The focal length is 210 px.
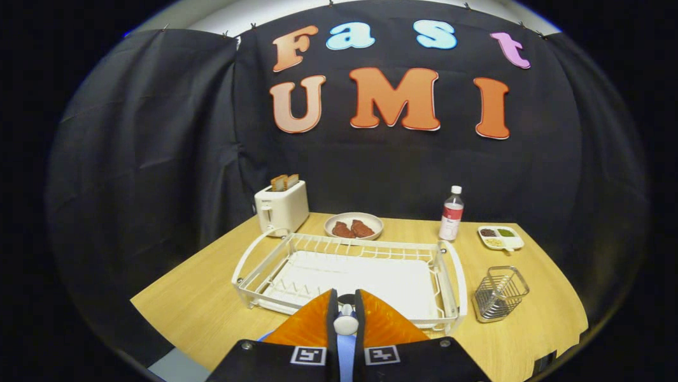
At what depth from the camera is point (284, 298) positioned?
355 mm

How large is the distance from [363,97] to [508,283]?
33.12 inches

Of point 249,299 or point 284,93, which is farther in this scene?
point 284,93

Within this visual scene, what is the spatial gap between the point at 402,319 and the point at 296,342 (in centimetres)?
5.8

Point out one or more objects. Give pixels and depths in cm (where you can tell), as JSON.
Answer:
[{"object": "bottle", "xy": [451, 213], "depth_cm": 53.3}, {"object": "blue plate", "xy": [346, 363]}, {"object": "wooden table", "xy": [199, 306], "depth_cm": 30.0}, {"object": "white toaster", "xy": [282, 208], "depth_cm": 59.6}, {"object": "spoon", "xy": [346, 323], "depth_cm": 8.9}, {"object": "wire basket", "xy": [499, 293]}]

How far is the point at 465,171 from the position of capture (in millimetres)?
709

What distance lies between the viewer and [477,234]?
0.584m

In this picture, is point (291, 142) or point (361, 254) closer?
point (361, 254)

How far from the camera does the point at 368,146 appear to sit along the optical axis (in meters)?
0.808

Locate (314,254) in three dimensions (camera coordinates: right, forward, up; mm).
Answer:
(-64, 520, -190)

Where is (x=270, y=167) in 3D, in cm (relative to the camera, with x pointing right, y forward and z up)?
(-33.8, 98.5, 13.7)

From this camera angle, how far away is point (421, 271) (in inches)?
16.57

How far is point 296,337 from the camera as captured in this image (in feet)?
0.242

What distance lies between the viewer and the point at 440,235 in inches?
23.02

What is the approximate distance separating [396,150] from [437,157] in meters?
0.161

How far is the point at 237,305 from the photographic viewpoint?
1.069 ft

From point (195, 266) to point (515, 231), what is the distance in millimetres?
1078
